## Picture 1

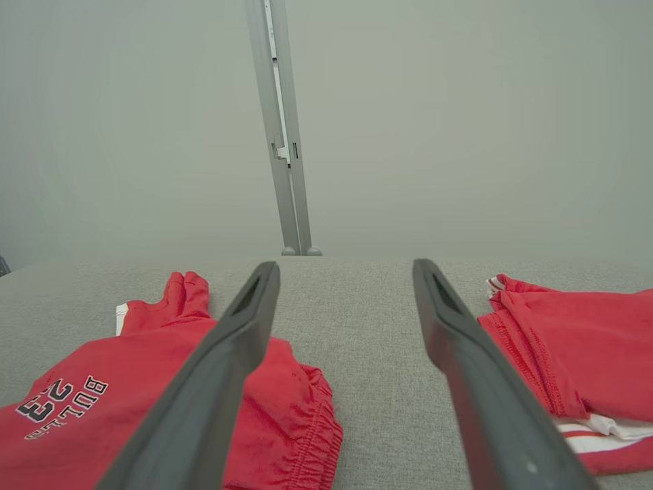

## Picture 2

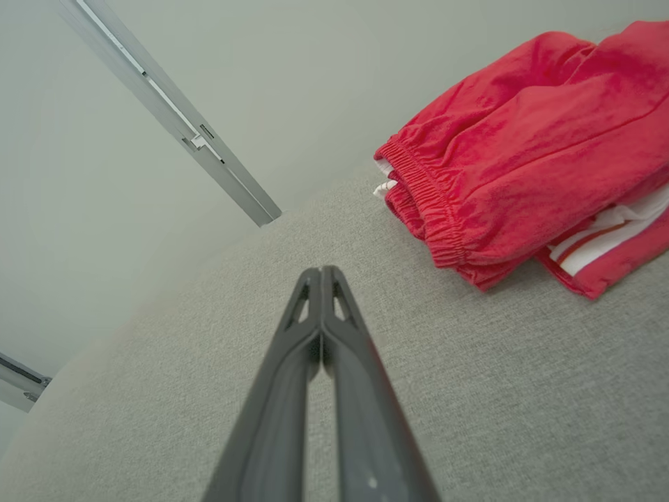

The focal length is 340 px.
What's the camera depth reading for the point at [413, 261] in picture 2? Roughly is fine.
10 inches
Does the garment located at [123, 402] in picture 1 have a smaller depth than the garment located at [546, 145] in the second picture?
No
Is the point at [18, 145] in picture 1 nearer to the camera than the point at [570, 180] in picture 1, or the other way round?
The point at [570, 180] in picture 1
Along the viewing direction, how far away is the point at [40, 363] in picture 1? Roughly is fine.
14 inches
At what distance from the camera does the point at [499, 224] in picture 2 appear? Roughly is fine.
7 inches
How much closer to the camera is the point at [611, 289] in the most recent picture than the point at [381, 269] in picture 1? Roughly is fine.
11 inches
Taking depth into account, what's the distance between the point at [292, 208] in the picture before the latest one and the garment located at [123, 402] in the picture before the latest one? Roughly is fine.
25 inches
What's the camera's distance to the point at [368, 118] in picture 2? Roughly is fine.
28 inches
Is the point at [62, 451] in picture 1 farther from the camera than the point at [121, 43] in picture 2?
No
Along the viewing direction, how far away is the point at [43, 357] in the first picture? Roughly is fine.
14 inches
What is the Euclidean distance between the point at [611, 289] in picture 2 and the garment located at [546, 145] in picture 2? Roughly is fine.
3 inches
